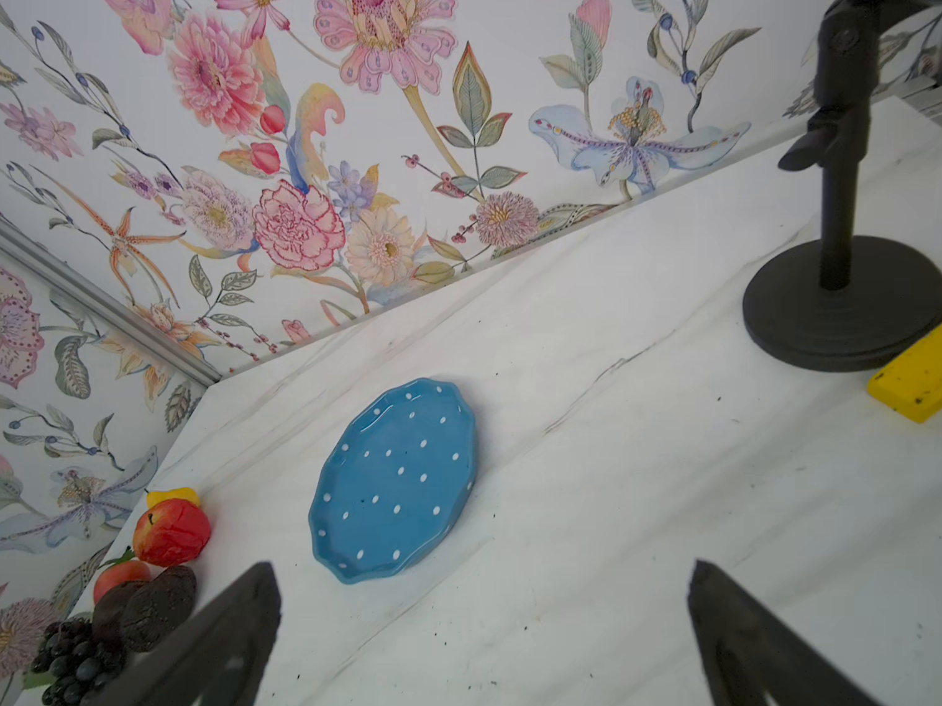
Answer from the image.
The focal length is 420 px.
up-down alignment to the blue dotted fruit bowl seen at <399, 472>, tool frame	19.4 centimetres down
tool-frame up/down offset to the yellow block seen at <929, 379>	3.0 centimetres down
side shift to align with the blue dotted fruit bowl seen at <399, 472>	8.6 centimetres left
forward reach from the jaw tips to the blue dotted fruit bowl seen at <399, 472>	26.2 centimetres
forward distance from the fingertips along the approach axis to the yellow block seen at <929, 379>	14.9 centimetres
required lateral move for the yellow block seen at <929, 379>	Right
